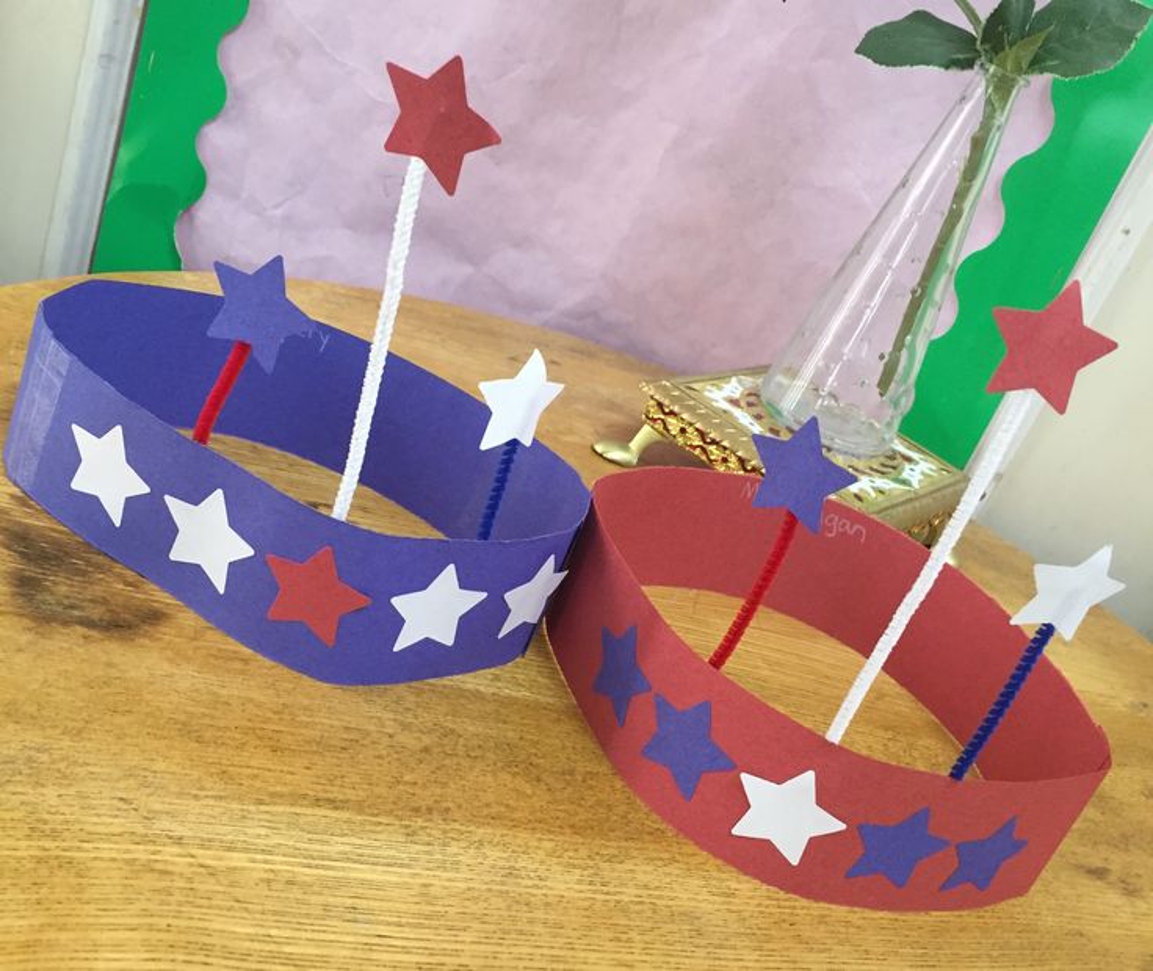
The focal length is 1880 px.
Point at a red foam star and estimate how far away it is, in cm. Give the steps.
Pixel: (437, 121)
Edge pixels: (395, 64), (455, 191)
Span in the image = √((455 − 395)² + (191 − 64)²) = 140 px
True span ≈ 4.3 cm
Depth = focal length × true span ÷ span in the image = 1880 × 4.3 ÷ 140 = 57.7 cm
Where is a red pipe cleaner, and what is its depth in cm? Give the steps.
Pixel: (755, 592)
Edge pixels: (716, 667), (796, 517)
Span in the image = √((796 − 716)² + (667 − 517)²) = 170 px
True span ≈ 5.6 cm
Depth = focal length × true span ÷ span in the image = 1880 × 5.6 ÷ 170 = 61.9 cm
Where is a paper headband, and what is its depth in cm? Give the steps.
Pixel: (782, 760)
Edge pixels: (575, 563), (1055, 844)
Span in the image = √((1055 − 575)² + (844 − 563)²) = 556 px
True span ≈ 18.0 cm
Depth = focal length × true span ÷ span in the image = 1880 × 18.0 ÷ 556 = 60.9 cm
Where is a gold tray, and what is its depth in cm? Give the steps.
Pixel: (732, 450)
Edge pixels: (647, 403), (957, 500)
Span in the image = √((957 − 647)² + (500 − 403)²) = 325 px
True span ≈ 14.5 cm
Depth = focal length × true span ÷ span in the image = 1880 × 14.5 ÷ 325 = 83.9 cm
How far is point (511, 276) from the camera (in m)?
0.99
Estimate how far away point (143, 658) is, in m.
0.58
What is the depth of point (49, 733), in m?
0.54
